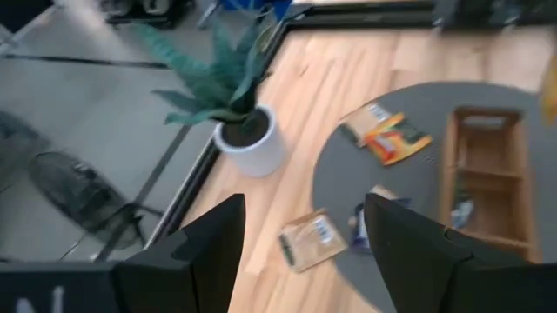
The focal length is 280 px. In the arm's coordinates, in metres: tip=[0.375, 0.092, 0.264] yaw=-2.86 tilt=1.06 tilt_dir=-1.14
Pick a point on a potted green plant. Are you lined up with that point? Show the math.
Potted green plant: at (221, 82)
Spot straight below the gripper: below the image
Gap right in the image ~ -0.109 m
Gap up in the image ~ 0.241 m
Image right, in the arm's axes = (cos(yaw), sin(yaw)) = (cos(-2.86), sin(-2.86)) = (-0.961, -0.278)
Image up, in the arm's axes = (-sin(yaw), cos(yaw)) = (0.278, -0.961)
Move = gap right * image right + gap up * image up = -0.109 * (-0.961, -0.278) + 0.241 * (0.278, -0.961) = (0.172, -0.201) m
New position = tip + move = (0.375, 0.092) + (0.172, -0.201) = (0.547, -0.109) m
Length of the move = sqrt(0.172**2 + (-0.201)**2) = 0.265 m
Lined up (within 0.02 m)? 0.265 >= 0.02, so no
